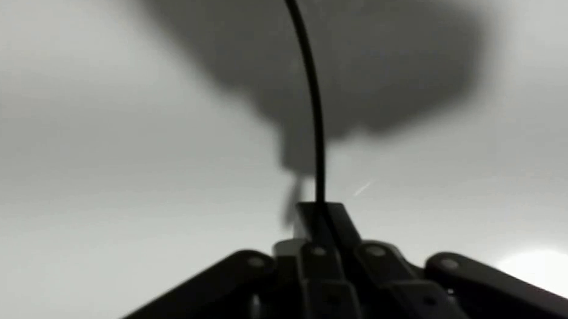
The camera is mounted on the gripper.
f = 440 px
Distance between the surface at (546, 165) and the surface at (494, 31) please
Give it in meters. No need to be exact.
0.06 meters
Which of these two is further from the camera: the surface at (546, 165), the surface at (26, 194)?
The surface at (26, 194)
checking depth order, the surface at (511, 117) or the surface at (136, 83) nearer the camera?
The surface at (511, 117)
